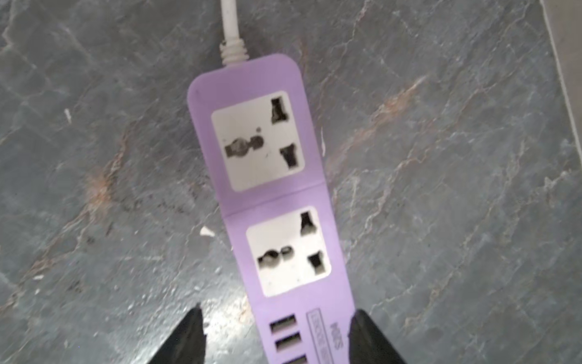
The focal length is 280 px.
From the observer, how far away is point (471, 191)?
0.181 m

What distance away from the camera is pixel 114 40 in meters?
0.124

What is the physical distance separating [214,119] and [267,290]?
0.253 feet

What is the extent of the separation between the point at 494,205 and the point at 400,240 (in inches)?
2.66

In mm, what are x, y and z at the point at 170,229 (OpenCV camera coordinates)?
(-65, 23, 148)

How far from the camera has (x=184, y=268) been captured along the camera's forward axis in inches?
6.05

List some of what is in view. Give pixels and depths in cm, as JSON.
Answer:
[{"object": "purple power strip", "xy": [267, 194], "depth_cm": 12.4}]

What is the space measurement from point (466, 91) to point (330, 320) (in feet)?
0.474

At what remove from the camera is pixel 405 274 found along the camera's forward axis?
18.4cm

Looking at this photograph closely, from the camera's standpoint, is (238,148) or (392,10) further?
(392,10)

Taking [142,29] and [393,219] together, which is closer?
[142,29]

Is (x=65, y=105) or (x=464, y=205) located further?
(x=464, y=205)

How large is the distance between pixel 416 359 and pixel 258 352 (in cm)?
10.9

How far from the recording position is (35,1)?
0.114 m

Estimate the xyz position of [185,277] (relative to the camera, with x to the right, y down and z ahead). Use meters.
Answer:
(-0.059, 0.049, 0.155)

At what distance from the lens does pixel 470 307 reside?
200 millimetres

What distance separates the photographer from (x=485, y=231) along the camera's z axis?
19.0 cm

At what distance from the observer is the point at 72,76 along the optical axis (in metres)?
0.123
